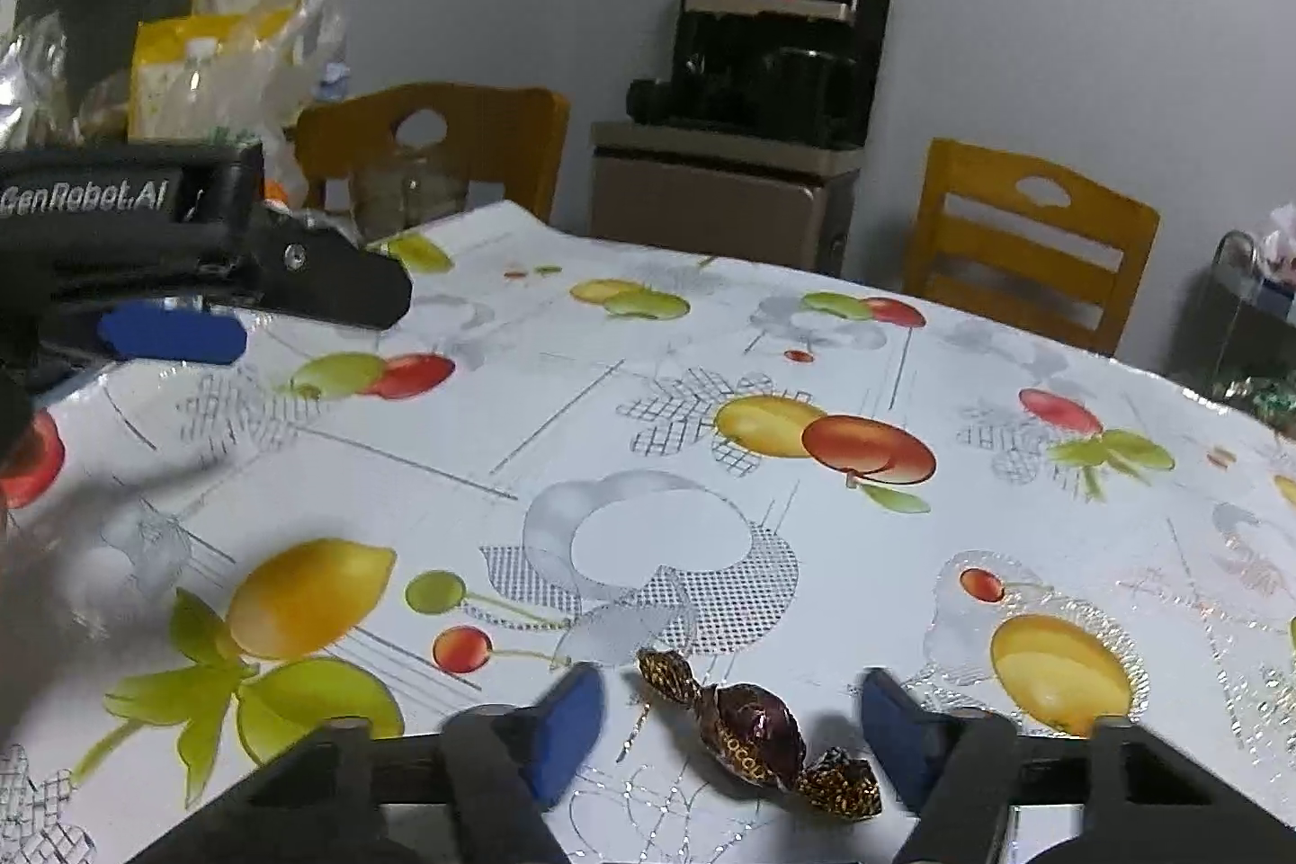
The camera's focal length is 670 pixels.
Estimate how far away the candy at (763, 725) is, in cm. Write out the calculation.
Actual size ≈ 2.1 cm
Opposite edges: (730, 772), (782, 700)
Apparent size = √((782 − 730)² + (772 − 700)²) = 89 px
Depth = focal length × actual size / apparent size = 670 × 2.1 / 89 = 15.8 cm
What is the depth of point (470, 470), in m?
0.244
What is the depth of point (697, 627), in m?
0.195
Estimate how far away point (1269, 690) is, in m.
0.193
